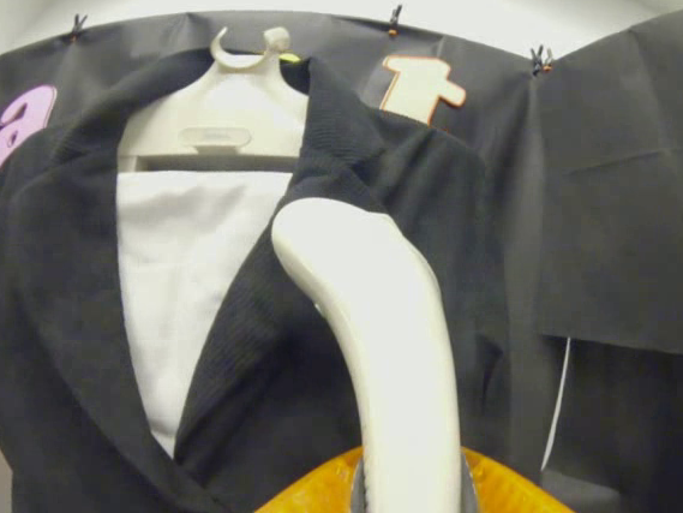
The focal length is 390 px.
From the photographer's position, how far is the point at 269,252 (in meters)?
0.20

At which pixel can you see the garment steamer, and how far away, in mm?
(390,388), 109 mm

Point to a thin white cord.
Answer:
[558,400]

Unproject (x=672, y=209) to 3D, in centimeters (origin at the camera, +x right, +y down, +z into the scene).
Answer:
(48.2, -10.0, 41.6)

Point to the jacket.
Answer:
(60, 376)

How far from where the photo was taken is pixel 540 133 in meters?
0.77

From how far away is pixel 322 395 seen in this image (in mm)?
199

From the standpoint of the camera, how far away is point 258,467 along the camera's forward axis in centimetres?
18.2

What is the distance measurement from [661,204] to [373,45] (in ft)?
2.27

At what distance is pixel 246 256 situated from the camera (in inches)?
7.79

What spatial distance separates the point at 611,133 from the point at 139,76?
2.379ft

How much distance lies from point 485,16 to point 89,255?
3.338ft

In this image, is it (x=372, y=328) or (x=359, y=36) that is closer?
(x=372, y=328)

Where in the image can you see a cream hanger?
(228, 117)

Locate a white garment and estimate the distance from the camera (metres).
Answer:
(180, 280), 0.204 metres

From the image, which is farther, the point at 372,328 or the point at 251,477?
the point at 251,477

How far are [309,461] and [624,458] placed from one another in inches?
27.44

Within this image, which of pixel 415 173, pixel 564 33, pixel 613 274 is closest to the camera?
pixel 415 173

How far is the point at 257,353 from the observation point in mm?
190

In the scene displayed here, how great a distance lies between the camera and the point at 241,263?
20.7cm

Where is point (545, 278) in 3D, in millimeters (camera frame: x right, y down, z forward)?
(410, 44, 706)

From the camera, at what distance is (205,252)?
208mm
